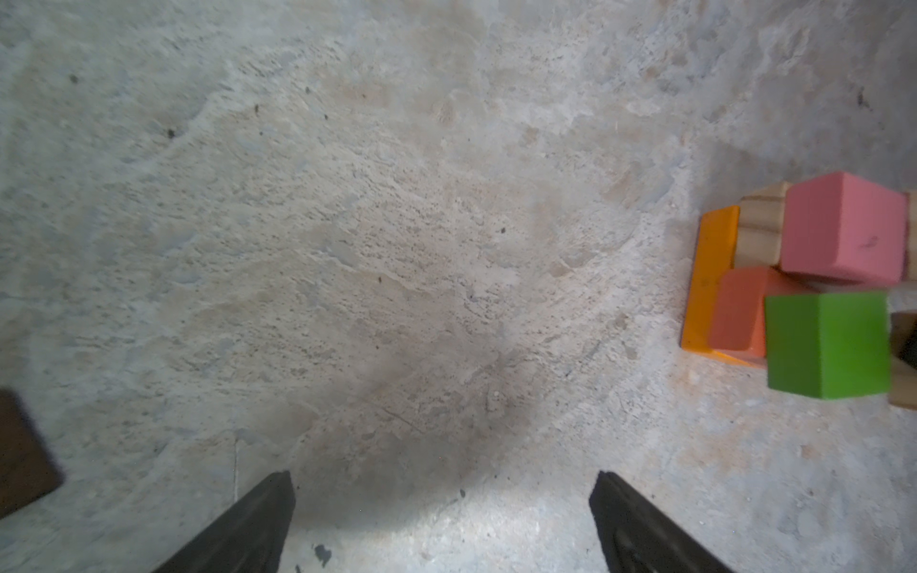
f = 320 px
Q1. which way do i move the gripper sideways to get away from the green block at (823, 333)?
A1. Left.

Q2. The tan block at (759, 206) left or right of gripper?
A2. Right.

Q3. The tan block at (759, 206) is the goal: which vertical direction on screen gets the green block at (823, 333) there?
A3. Up.

